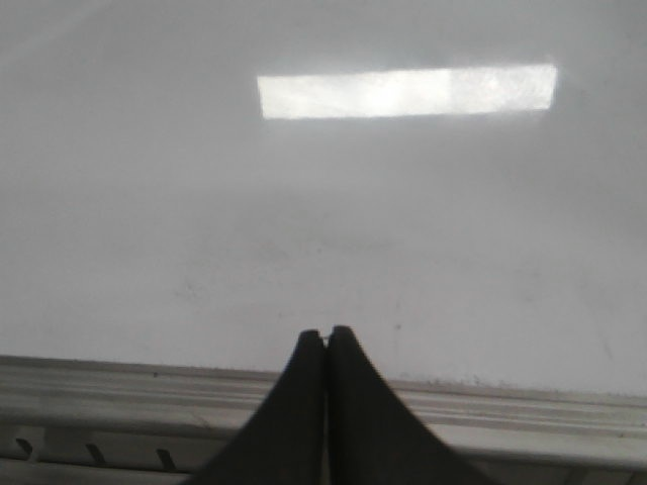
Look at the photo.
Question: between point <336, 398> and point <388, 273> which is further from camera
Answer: point <388, 273>

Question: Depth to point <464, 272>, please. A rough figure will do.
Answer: 7 inches

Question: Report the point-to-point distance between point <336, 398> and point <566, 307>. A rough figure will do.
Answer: 5 inches

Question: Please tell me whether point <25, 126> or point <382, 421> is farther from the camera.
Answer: point <25, 126>

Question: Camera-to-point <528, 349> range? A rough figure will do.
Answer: 7 inches

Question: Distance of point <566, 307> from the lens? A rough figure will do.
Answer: 7 inches

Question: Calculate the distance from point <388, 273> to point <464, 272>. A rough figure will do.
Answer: 1 inch

